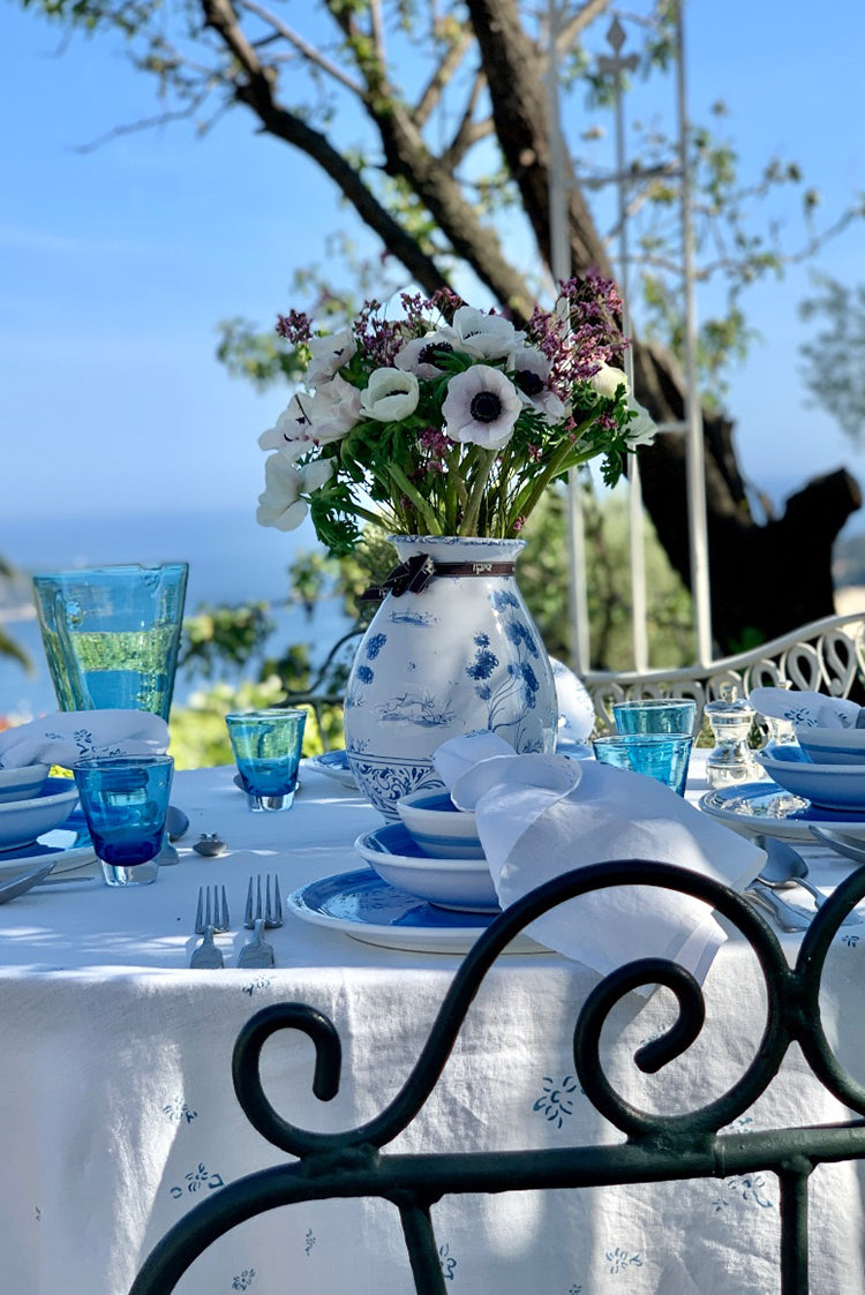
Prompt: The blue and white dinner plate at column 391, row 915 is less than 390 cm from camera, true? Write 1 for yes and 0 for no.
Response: 1

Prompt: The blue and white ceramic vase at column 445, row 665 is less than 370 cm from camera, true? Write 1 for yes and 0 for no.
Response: 1

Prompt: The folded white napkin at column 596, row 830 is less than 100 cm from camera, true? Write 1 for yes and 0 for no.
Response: 0

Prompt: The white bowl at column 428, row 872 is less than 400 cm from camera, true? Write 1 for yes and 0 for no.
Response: 1

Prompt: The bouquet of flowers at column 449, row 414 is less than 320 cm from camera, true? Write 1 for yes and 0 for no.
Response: 1

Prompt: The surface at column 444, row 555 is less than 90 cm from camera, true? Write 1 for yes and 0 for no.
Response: 0

